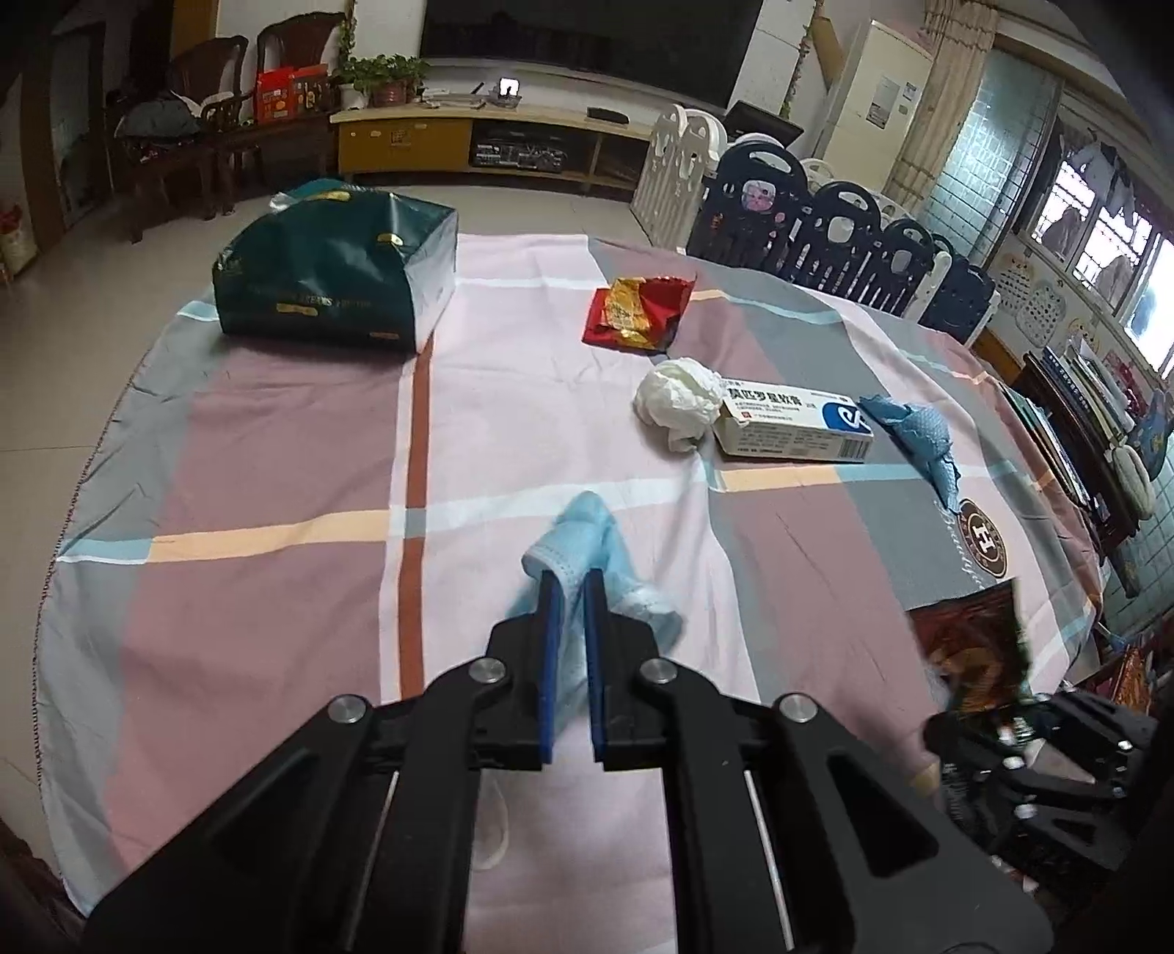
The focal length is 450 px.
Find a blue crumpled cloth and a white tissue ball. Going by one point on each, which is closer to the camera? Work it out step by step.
Blue crumpled cloth: pixel (917, 437), depth ≈ 29.6 cm
White tissue ball: pixel (679, 393), depth ≈ 23.3 cm
Depths: 23.3 < 29.6
Answer: white tissue ball
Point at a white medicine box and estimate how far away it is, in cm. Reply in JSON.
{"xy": [796, 430], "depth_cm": 25.4}
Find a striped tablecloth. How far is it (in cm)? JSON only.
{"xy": [293, 478], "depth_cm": 18.9}
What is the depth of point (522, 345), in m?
0.281
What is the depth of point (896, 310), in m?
1.524
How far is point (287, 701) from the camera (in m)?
0.129
